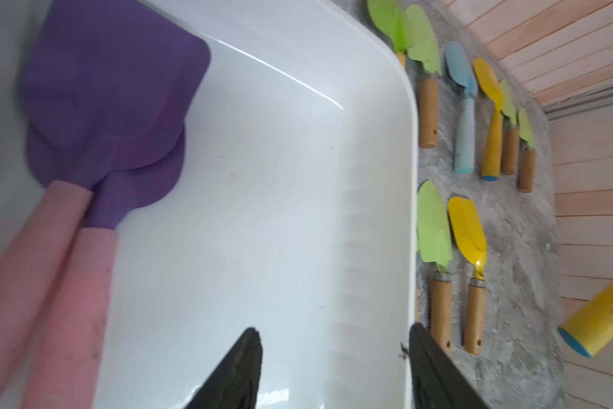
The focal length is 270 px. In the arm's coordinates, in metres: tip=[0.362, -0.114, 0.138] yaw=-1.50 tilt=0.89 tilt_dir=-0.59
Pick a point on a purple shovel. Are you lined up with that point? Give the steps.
Purple shovel: pixel (115, 66)
Where the gripper would land if lowered straight down: (234, 290)
Offset right in the image: about -0.078 m
Offset up in the image: about 0.121 m
Image right, in the arm's axes = (cos(yaw), sin(yaw)) = (cos(-1.50), sin(-1.50)) = (0.071, -0.997)
Image up, in the arm's axes = (-sin(yaw), cos(yaw)) = (0.997, 0.071)
Move = offset right * image right + offset up * image up = -0.078 * (0.071, -0.997) + 0.121 * (0.997, 0.071) = (0.115, 0.086) m
Goal = tip + move = (0.362, -0.114) + (0.115, 0.086) = (0.477, -0.028) m
Length of the move = sqrt(0.115^2 + 0.086^2) = 0.144 m
Lined up (within 0.02 m)? 0.144 >= 0.02, so no
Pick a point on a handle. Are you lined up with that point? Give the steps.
Handle: pixel (66, 362)
Where the gripper would land if lowered straight down: (234, 290)
Offset right in the image: about -0.078 m
Offset up in the image: about -0.016 m
Image right, in the arm's axes = (cos(yaw), sin(yaw)) = (cos(-1.50), sin(-1.50)) = (0.071, -0.997)
Image up, in the arm's axes = (-sin(yaw), cos(yaw)) = (0.997, 0.071)
Move = offset right * image right + offset up * image up = -0.078 * (0.071, -0.997) + (-0.016) * (0.997, 0.071) = (-0.021, 0.077) m
Goal = tip + move = (0.362, -0.114) + (-0.021, 0.077) = (0.341, -0.037) m
Length of the move = sqrt((-0.021)^2 + 0.077^2) = 0.080 m
Lined up (within 0.02 m)? 0.080 >= 0.02, so no
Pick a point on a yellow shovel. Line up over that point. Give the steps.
Yellow shovel: pixel (463, 215)
Where the gripper would land if lowered straight down: (234, 290)
Offset right in the image: about 0.292 m
Offset up in the image: about 0.059 m
Image right, in the arm's axes = (cos(yaw), sin(yaw)) = (cos(-1.50), sin(-1.50)) = (0.071, -0.997)
Image up, in the arm's axes = (-sin(yaw), cos(yaw)) = (0.997, 0.071)
Move = offset right * image right + offset up * image up = 0.292 * (0.071, -0.997) + 0.059 * (0.997, 0.071) = (0.080, -0.287) m
Goal = tip + move = (0.362, -0.114) + (0.080, -0.287) = (0.442, -0.401) m
Length of the move = sqrt(0.080^2 + (-0.287)^2) = 0.298 m
Lined up already (within 0.02 m)? 0.298 >= 0.02, so no
